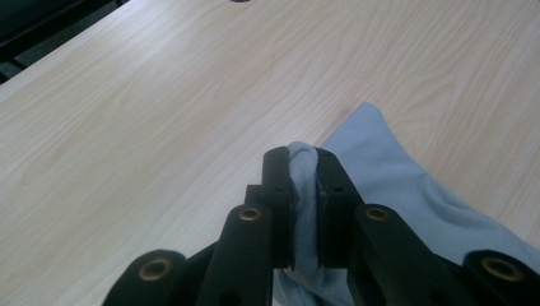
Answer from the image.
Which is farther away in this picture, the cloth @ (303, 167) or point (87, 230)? Point (87, 230).
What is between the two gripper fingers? A fold of light blue-grey cloth is between them.
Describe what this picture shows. A black robot gripper is pinching a piece of light blue-grey cloth over a pale wood-grain surface.
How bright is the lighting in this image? Somewhat dim
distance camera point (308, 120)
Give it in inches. Approx. 11.3 inches.
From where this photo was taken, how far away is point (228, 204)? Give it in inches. Approx. 10.0 inches.
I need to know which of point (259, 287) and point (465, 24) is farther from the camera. Point (465, 24).
